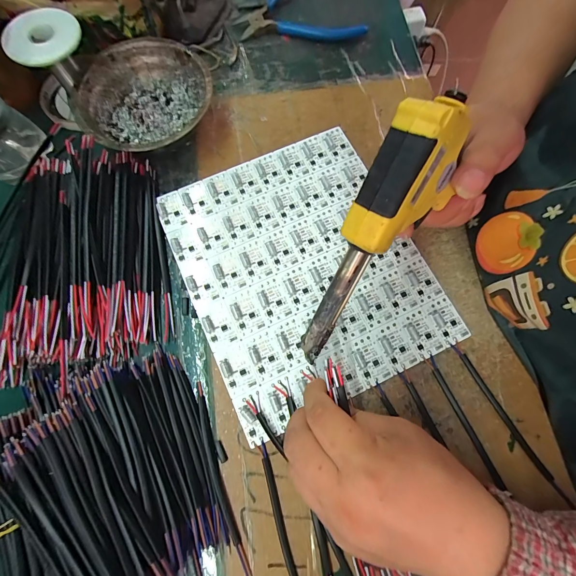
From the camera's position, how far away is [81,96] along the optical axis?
10.88 inches

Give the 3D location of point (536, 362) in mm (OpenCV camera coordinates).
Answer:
(192, 58, 227)

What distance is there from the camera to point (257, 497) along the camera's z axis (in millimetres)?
218

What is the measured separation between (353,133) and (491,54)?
0.130 m

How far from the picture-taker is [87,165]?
0.261 metres

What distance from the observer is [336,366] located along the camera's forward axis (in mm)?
243

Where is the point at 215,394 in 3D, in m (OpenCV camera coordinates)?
(-0.059, 0.086, 0.237)

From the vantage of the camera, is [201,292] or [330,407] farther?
[201,292]

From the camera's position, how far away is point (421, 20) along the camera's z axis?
42.1cm

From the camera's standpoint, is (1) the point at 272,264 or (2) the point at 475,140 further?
(1) the point at 272,264

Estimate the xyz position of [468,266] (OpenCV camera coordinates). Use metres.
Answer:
(0.164, -0.020, 0.266)

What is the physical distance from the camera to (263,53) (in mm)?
333

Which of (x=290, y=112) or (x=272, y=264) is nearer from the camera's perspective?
(x=272, y=264)

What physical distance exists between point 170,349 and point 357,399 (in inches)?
6.35

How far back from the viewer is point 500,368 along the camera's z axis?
0.793 feet

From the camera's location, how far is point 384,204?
0.163 metres

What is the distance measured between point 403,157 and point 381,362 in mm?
160

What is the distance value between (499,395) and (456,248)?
12.9 cm

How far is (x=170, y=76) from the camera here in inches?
12.16

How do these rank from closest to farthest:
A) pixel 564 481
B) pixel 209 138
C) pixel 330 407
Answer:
pixel 330 407
pixel 564 481
pixel 209 138

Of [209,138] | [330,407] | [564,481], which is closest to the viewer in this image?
[330,407]

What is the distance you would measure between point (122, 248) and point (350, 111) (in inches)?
10.59

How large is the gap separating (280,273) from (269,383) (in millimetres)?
94
